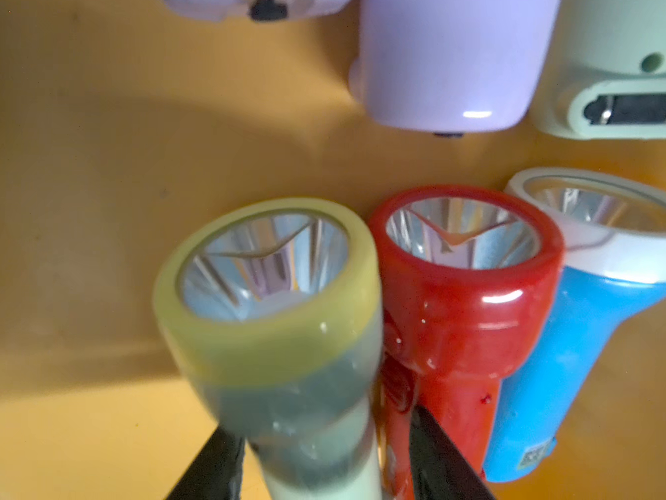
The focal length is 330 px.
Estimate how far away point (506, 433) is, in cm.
12.3
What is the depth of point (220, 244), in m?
0.077
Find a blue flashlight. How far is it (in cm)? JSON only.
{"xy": [652, 234], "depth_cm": 8.0}
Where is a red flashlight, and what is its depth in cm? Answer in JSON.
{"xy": [468, 245], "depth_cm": 8.4}
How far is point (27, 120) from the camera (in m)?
0.071
